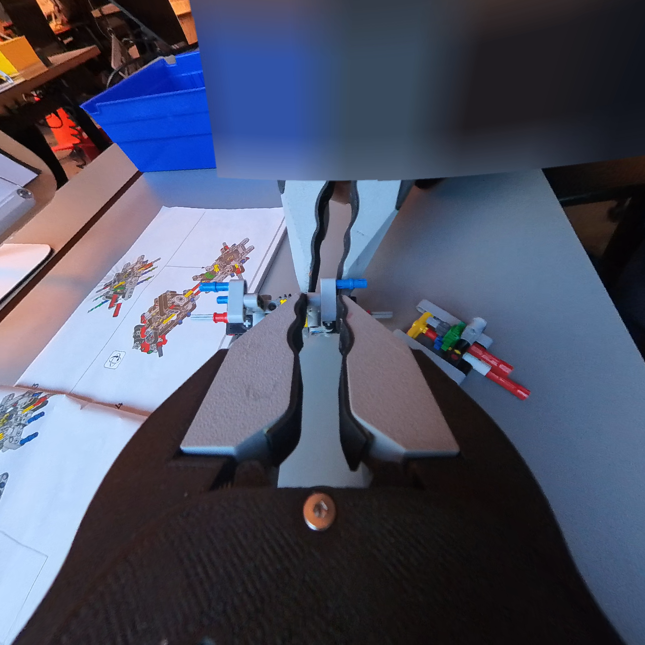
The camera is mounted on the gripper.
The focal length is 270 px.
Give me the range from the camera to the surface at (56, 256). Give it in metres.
0.367 m.

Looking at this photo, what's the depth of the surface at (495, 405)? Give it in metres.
0.169 m.

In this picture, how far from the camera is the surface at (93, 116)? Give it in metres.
0.399 m.

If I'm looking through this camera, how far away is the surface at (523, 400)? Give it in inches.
6.6 in.

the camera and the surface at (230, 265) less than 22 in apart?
Yes.

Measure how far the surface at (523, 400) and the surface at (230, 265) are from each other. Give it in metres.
0.272 m.

